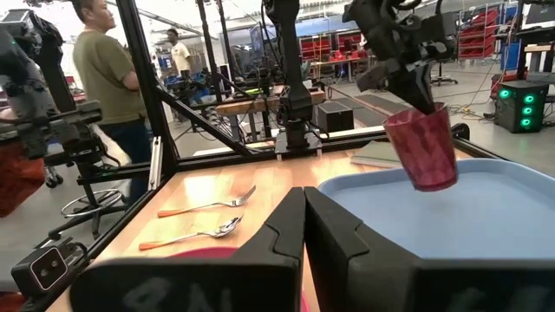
Q1. which of the point at (137,104) and the point at (383,69) does the camera see from farther away
1. the point at (383,69) 2. the point at (137,104)
A1. 2

Q2. Of the point at (199,193) and the point at (514,217), which lies nearer to the camera?
1. the point at (199,193) 2. the point at (514,217)
A2. 2

Q3. Need depth of the point at (135,118) from the camera.
1. 282.2 cm 2. 499.4 cm 3. 159.5 cm 4. 90.1 cm
A3. 3

Q4. What's the 3D distance the point at (383,69) to the point at (290,285)?
1. 22.5 cm 2. 39.6 cm
A4. 2

Q5. Of the two, the point at (310,297) and the point at (290,285), which one is farther back?
1. the point at (310,297) 2. the point at (290,285)
A5. 1

Q6. Using depth, how far is the point at (514,217) from the point at (135,118)?
1. 112.1 cm 2. 74.6 cm 3. 168.6 cm
A6. 3

